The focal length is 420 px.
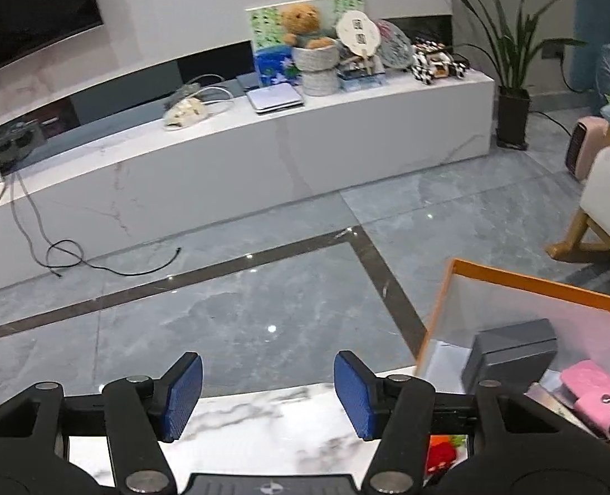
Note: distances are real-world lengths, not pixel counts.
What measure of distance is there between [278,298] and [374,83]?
0.759 meters

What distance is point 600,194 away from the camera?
2.284ft

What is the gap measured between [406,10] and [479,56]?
1.195ft

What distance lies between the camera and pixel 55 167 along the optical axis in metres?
1.142

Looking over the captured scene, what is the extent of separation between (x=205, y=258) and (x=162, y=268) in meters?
0.133

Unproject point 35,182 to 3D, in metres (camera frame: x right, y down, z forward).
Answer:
(-0.836, -0.214, 1.094)

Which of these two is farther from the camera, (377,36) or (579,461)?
(377,36)

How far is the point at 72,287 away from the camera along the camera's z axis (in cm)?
116.0

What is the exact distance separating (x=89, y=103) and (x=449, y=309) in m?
1.320

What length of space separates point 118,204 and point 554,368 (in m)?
1.181

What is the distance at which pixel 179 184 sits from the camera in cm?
119.1

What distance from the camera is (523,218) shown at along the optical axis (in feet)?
3.801

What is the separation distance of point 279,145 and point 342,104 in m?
0.227

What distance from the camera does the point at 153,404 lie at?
0.094 m

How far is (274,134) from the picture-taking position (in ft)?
3.902

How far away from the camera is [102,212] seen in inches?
45.80

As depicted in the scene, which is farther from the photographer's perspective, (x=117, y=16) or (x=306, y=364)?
(x=117, y=16)

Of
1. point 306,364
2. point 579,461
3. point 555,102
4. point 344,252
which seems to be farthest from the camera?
point 555,102

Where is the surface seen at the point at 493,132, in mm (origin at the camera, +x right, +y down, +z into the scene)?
(786, -478, 1553)

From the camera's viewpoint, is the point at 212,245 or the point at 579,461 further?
the point at 212,245

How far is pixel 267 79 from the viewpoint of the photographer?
51.81 inches

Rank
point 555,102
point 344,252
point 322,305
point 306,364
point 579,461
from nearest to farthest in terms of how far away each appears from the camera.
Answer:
point 579,461 < point 306,364 < point 322,305 < point 344,252 < point 555,102

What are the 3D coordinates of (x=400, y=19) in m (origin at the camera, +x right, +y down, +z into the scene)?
(0.360, -0.825, 1.318)
